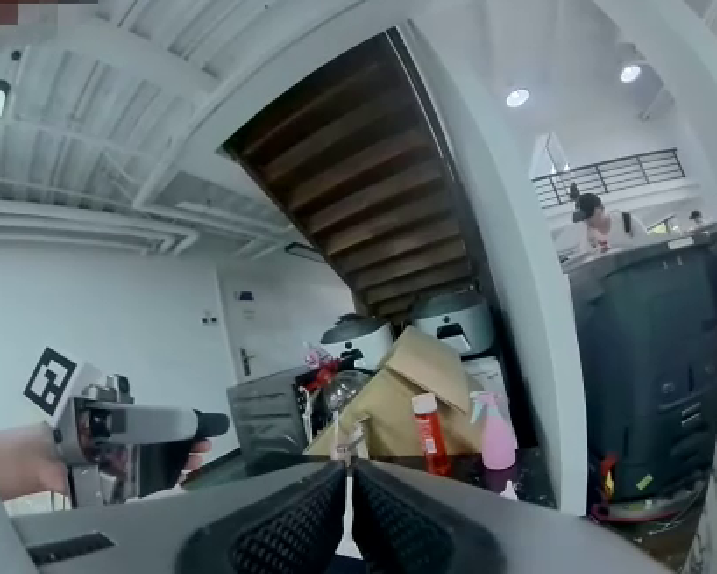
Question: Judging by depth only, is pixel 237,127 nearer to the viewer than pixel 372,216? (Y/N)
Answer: Y.

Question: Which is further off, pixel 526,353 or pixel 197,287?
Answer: pixel 197,287

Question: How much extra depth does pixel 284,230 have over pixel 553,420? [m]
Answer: 2.25

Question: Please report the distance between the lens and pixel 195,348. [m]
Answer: 2.30

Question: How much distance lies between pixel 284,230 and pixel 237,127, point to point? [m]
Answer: 1.57

